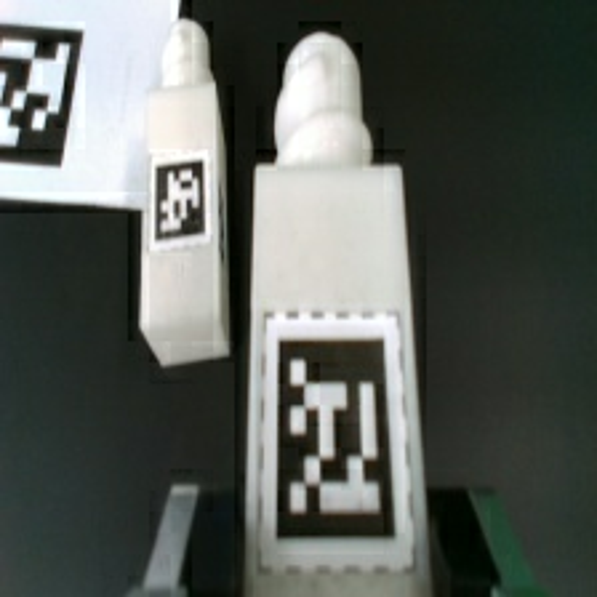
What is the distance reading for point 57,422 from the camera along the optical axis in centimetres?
18.0

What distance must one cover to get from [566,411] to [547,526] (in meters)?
0.031

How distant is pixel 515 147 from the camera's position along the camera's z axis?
0.713ft

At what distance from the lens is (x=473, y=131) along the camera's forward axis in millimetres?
218

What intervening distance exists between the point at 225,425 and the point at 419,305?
94mm

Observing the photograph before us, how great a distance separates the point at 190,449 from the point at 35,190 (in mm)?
105

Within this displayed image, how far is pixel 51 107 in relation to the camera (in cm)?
21.1

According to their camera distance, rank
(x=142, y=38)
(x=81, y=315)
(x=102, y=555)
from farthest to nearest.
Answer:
(x=142, y=38) → (x=81, y=315) → (x=102, y=555)

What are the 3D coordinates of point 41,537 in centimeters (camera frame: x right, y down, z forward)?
(-10.6, 5.5, 17.0)

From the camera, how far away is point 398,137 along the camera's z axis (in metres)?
0.216

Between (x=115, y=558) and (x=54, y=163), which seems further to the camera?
(x=54, y=163)

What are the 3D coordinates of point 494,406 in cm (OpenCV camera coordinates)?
(8.5, 2.8, 18.8)

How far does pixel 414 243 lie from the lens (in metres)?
0.204

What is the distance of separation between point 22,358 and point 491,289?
21.4 centimetres

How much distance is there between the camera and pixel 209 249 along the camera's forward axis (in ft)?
0.548

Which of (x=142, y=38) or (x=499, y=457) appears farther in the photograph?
(x=142, y=38)

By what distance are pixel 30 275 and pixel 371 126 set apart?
16.8cm

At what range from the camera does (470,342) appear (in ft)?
0.636

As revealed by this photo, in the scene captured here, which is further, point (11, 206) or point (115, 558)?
point (11, 206)

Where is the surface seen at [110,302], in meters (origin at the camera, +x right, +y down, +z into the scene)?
(-0.087, 0.002, 0.192)

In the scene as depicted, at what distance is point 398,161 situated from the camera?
213 mm

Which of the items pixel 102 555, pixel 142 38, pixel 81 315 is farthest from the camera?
pixel 142 38

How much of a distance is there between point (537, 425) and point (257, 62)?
16.7cm
